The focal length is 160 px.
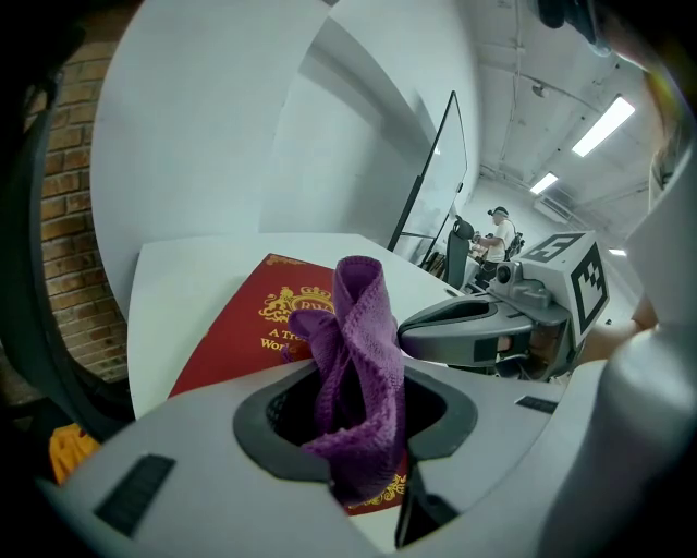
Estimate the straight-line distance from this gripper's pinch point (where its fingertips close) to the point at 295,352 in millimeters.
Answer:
59

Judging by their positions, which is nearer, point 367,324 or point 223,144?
point 367,324

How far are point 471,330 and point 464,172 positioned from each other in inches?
81.63

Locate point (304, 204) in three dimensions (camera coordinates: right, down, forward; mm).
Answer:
(-200, -325, 687)

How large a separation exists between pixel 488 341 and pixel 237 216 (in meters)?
0.51

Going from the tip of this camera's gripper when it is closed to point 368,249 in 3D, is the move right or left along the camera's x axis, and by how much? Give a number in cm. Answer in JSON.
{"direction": "right", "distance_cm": 7.1}

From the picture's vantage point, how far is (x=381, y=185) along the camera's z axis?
1006 mm

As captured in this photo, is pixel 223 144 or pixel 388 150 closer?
pixel 223 144

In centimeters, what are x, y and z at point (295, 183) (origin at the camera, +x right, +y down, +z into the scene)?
(-21.8, -38.1, 60.1)

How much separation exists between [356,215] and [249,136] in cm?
77.7

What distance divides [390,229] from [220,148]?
4.479 ft

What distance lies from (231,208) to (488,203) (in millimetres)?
5489

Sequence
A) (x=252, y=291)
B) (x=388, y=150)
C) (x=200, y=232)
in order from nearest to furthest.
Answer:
(x=252, y=291) < (x=200, y=232) < (x=388, y=150)

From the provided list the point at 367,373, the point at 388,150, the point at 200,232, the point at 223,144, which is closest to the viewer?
the point at 367,373

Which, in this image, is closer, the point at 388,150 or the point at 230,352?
the point at 230,352

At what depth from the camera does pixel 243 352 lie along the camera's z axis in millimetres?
106

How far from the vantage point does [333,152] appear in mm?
633

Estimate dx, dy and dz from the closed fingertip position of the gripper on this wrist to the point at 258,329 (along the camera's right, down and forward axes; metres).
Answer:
(-0.086, -0.008, 0.019)

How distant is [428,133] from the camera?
800 mm

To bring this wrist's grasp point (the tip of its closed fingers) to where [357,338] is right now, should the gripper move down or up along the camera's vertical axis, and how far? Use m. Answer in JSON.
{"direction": "up", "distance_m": 0.024}

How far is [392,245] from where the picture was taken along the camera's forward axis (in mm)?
882

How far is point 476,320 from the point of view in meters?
0.10

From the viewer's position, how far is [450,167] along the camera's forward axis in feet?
3.15

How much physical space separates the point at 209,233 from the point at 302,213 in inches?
17.38

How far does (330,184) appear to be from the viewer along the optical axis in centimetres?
72.9

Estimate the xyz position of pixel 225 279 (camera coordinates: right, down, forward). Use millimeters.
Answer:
(-199, 4, 230)

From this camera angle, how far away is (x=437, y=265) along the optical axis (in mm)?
2827
